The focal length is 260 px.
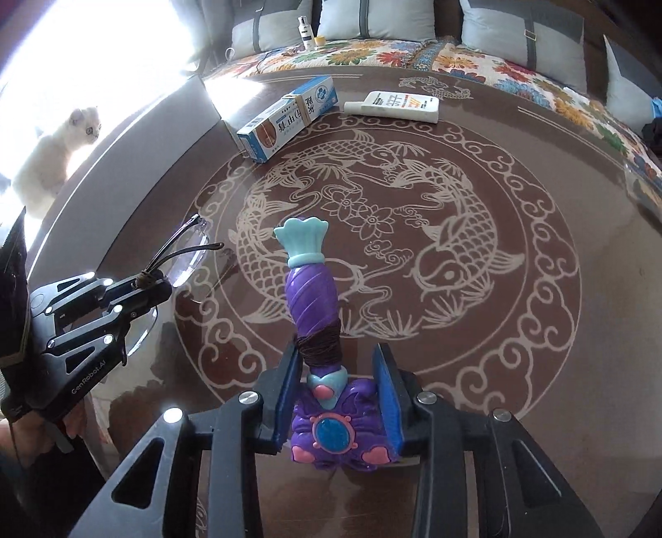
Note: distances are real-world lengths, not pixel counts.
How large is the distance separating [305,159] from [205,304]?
162mm

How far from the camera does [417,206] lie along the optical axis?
0.583ft

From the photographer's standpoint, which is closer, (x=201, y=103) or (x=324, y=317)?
(x=324, y=317)

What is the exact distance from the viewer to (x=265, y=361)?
0.150m

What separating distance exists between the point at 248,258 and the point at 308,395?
0.396 feet

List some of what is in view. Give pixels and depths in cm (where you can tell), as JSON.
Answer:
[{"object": "white cat", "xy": [62, 153]}, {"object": "purple toy", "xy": [317, 306], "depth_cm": 10.3}, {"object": "glasses", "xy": [190, 257]}, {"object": "blue-white box", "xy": [290, 118], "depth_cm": 22.9}, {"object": "white flat bottle", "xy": [397, 106], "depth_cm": 22.5}]

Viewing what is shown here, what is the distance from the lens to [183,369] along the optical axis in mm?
157

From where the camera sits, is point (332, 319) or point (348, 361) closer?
point (332, 319)

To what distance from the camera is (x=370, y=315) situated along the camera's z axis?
15.0 cm

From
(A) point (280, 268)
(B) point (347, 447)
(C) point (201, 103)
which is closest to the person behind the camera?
(B) point (347, 447)

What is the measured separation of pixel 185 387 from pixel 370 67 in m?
0.536

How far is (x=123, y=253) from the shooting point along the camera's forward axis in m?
0.237

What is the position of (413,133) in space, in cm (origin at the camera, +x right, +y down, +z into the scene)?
(8.1, -15.5, 22.0)

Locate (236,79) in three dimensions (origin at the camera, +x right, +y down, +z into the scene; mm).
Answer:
(-261, -545, 475)

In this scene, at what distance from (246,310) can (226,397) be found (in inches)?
2.41

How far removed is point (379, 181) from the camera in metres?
0.195

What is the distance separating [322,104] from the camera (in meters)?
0.254

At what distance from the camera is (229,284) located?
0.589 ft
